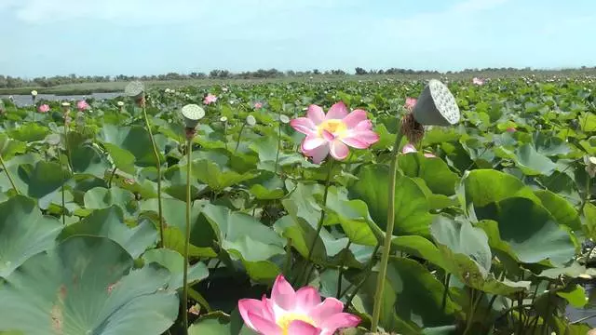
width of the lotus seed pod at (436,105):
0.09 metres
estimated depth of the lotus seed pod at (436,105):
1.86 metres
